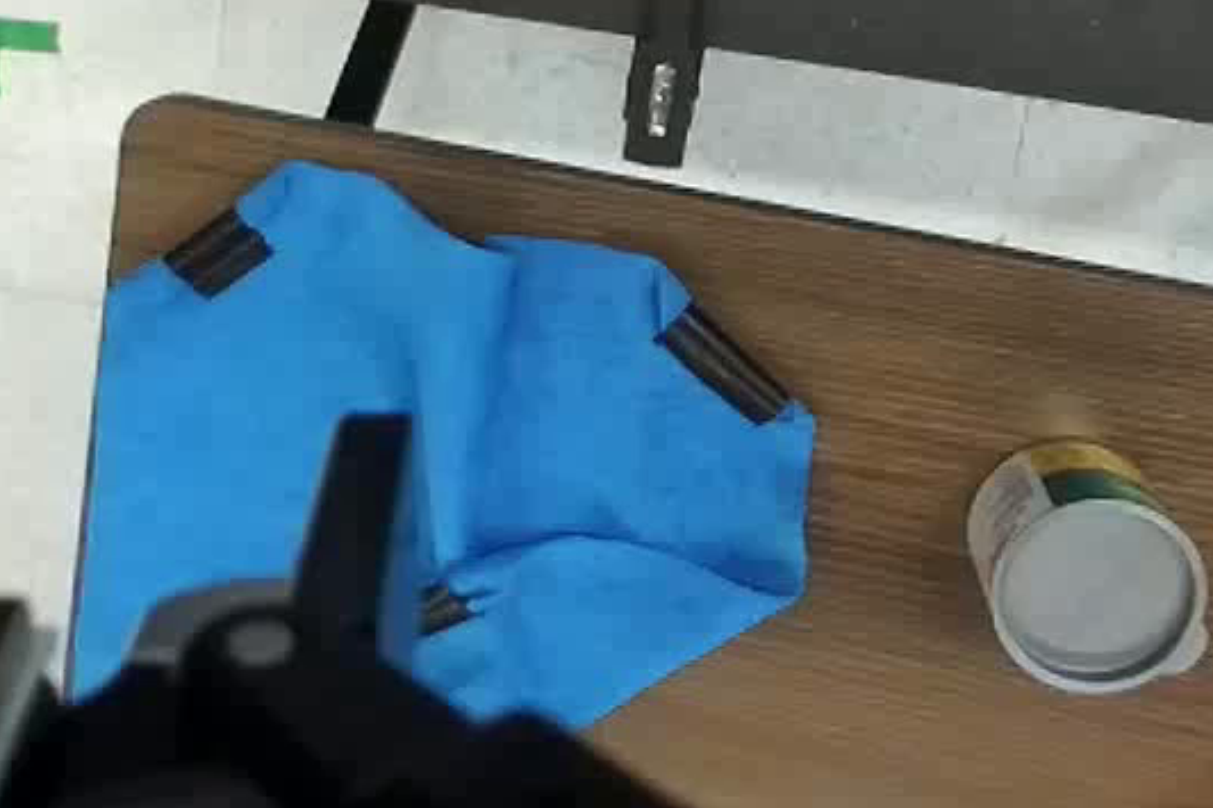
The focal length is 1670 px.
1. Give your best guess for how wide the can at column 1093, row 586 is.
2.5 in
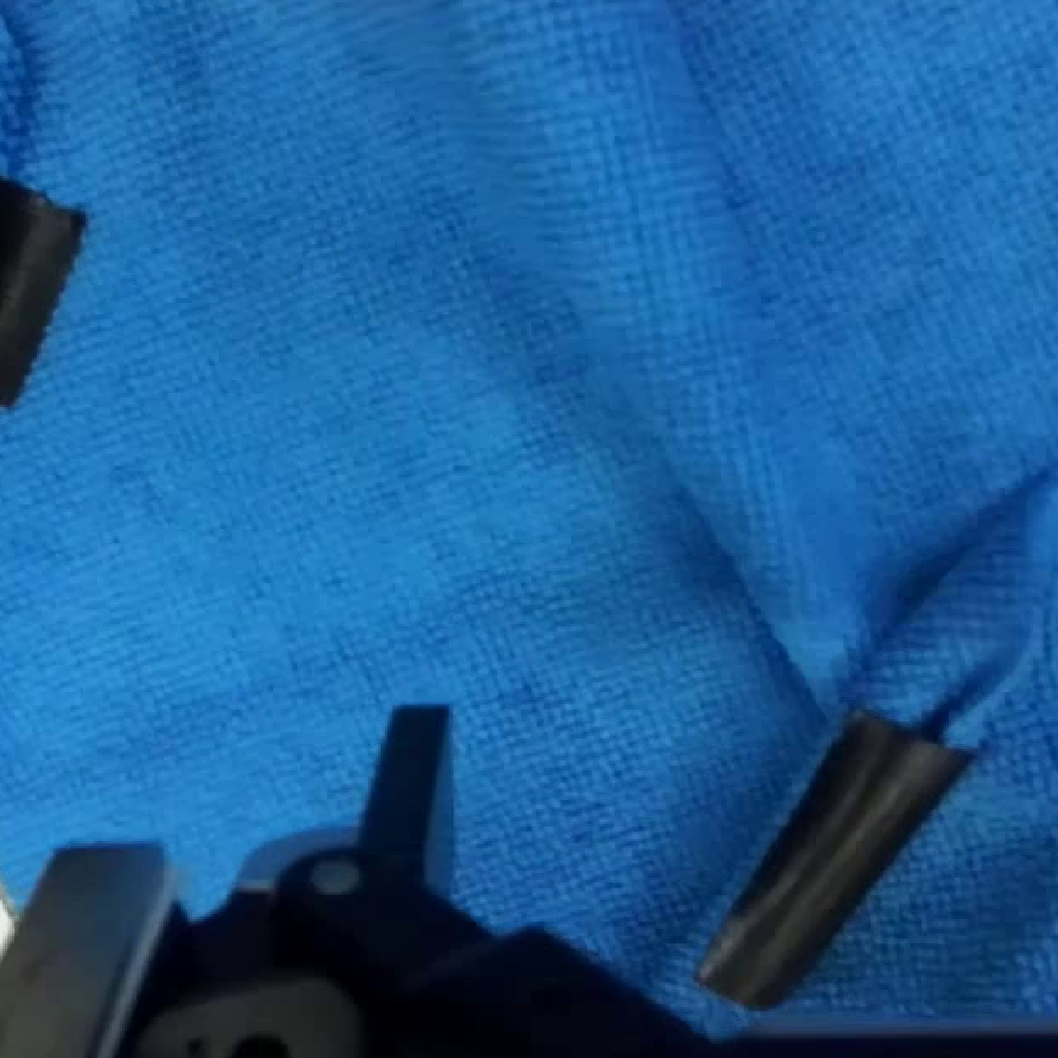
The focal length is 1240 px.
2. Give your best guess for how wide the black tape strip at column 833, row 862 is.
0.6 in
